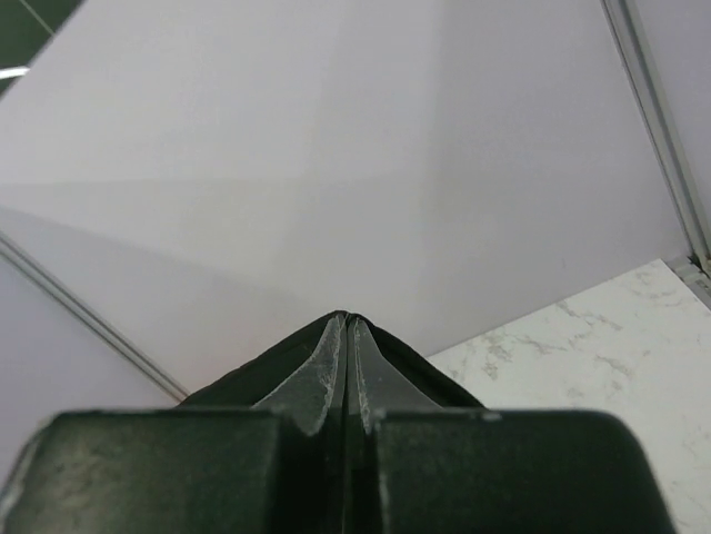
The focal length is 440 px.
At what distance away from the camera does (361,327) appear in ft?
0.436

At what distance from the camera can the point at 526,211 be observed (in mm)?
802

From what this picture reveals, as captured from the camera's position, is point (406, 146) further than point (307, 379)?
Yes

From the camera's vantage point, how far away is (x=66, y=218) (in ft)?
2.940

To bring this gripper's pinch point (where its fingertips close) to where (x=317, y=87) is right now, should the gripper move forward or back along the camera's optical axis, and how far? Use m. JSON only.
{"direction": "forward", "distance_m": 0.570}

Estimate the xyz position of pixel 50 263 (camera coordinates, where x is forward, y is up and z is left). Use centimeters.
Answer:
(96.6, 1.1, 68.1)

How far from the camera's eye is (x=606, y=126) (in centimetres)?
71.0

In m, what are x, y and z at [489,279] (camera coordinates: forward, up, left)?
(0.888, -0.024, -0.278)

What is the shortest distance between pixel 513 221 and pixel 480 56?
30.1cm

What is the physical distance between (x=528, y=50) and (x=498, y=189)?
229mm

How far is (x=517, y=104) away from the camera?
2.316 ft

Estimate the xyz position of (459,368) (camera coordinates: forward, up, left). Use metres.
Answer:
(0.924, -0.214, -0.226)

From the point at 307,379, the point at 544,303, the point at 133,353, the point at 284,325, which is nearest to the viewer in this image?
the point at 307,379

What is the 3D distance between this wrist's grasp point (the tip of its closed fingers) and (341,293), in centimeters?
79.3

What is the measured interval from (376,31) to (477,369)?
0.654 meters

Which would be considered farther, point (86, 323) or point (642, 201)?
point (86, 323)

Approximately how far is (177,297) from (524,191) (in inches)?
30.29

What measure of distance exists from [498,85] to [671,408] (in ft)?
1.794

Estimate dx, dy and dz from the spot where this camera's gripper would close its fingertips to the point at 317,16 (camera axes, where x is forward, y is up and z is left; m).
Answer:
(0.514, 0.408, 0.054)

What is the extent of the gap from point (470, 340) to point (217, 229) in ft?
1.956

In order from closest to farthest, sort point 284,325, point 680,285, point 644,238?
point 680,285 < point 644,238 < point 284,325

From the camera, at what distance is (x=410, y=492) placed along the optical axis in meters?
0.030

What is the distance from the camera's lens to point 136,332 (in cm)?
106.3

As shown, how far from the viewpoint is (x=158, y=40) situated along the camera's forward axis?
69.7 cm

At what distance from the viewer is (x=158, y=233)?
35.32 inches

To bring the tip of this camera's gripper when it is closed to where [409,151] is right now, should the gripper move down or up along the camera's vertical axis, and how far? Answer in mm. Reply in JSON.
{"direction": "up", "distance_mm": 225}
